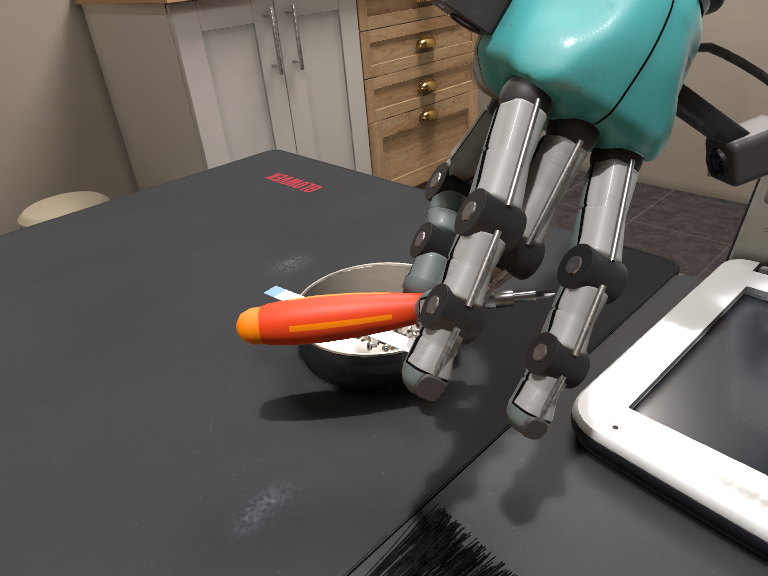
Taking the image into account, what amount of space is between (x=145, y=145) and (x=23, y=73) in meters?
0.38

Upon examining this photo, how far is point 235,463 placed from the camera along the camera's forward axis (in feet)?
0.80

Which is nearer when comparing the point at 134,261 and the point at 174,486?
the point at 174,486

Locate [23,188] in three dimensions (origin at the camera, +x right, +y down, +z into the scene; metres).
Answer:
(-1.126, -0.311, 1.785)

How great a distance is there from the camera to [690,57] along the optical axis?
17.8 centimetres

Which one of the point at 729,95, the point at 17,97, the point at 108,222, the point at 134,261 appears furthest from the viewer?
the point at 729,95

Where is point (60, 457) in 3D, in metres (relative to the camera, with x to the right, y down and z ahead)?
(-0.143, 0.075, 0.253)

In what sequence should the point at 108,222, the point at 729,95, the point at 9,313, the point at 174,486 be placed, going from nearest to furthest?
the point at 174,486 < the point at 9,313 < the point at 108,222 < the point at 729,95

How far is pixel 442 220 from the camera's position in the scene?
0.23 m

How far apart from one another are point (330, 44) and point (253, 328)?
5.541 ft

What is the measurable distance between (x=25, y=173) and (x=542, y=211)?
6.576ft

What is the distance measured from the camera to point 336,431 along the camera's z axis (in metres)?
0.25

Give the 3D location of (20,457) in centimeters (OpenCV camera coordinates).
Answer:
(-16.2, 7.6, 25.5)

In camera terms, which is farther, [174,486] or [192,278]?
[192,278]

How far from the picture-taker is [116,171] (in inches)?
77.32

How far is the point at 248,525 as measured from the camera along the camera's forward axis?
0.21 m

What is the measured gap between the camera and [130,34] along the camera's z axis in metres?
1.58

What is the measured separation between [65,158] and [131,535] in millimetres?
1941

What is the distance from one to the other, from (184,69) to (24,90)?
630 millimetres

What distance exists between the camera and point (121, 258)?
0.43 metres

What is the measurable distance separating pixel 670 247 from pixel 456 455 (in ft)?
6.39

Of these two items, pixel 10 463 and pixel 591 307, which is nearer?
pixel 591 307

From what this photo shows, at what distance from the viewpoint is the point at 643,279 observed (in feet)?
1.13
